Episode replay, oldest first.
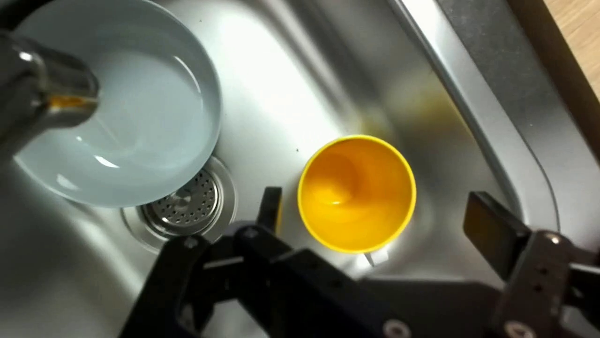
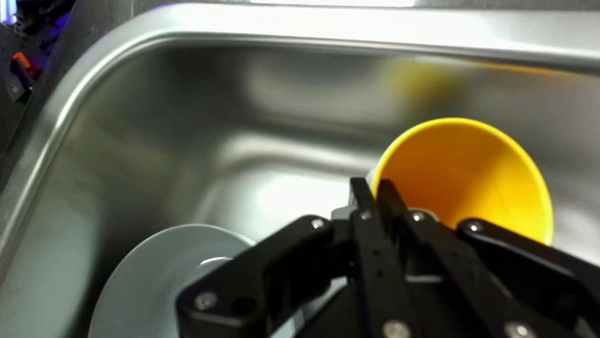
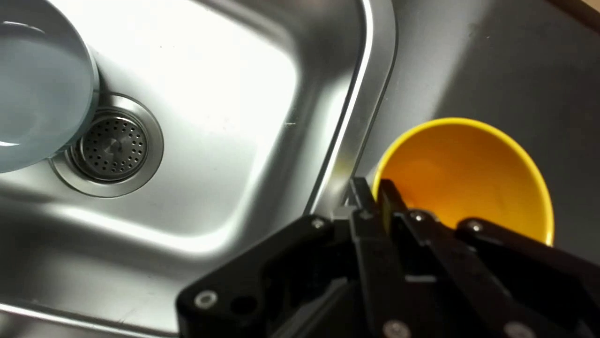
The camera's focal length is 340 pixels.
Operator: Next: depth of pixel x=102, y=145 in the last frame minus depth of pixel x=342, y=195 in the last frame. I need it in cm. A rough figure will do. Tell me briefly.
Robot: by 8 centimetres
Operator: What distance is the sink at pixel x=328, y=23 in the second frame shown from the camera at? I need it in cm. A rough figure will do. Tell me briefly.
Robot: It's 20 centimetres away.
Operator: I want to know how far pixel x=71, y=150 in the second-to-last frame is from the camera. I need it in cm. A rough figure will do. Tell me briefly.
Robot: Pixel x=71, y=150 in the second-to-last frame sits about 26 centimetres away.
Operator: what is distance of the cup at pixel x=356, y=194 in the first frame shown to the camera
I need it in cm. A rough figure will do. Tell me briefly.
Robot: 37 centimetres.
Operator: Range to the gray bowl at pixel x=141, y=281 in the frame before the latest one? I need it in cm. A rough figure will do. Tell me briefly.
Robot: I'd estimate 32 centimetres.
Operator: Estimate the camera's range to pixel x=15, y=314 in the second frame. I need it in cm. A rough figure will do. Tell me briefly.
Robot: Looks like 25 centimetres.
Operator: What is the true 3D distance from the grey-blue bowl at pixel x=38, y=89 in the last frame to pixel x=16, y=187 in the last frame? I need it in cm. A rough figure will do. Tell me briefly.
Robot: It's about 11 centimetres.
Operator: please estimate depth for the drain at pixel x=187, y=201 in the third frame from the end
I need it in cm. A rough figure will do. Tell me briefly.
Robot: Approximately 37 centimetres.
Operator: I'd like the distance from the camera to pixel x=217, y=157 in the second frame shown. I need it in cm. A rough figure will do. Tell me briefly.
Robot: Roughly 36 centimetres.
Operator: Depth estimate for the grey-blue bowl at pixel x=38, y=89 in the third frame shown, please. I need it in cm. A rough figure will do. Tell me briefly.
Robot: Its depth is about 36 centimetres.
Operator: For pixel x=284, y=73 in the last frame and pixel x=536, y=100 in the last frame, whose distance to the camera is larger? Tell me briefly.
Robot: Pixel x=284, y=73 in the last frame is further.
